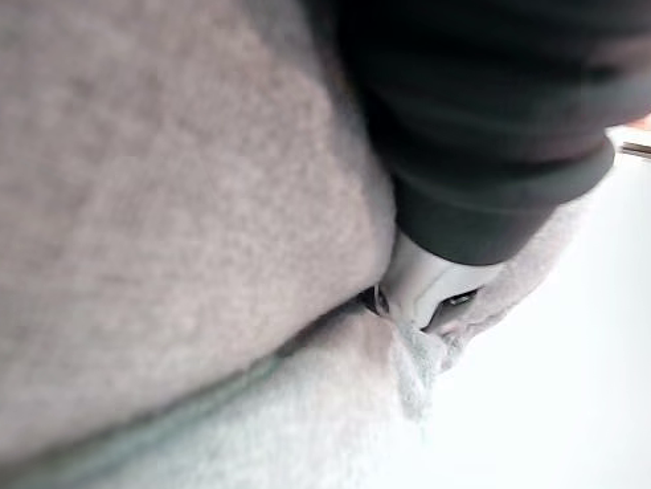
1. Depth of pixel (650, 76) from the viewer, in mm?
60 mm
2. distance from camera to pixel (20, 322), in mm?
50 mm
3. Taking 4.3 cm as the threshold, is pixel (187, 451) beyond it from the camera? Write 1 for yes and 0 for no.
1
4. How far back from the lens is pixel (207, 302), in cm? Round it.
7 cm
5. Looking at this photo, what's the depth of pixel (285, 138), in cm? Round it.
6 cm
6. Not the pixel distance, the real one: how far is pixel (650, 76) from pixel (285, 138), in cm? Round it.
6 cm
